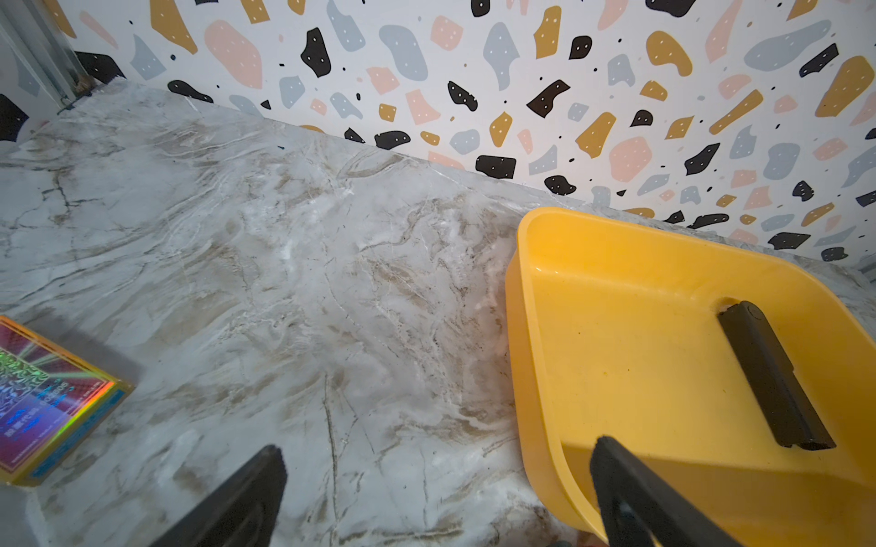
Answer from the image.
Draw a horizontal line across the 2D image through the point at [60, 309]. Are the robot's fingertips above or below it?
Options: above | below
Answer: below
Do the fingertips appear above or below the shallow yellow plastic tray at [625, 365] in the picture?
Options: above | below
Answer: below
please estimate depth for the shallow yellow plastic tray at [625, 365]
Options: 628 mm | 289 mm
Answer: 289 mm
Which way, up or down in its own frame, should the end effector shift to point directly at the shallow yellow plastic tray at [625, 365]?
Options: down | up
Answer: down
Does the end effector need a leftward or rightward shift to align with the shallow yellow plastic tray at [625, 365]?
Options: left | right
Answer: right
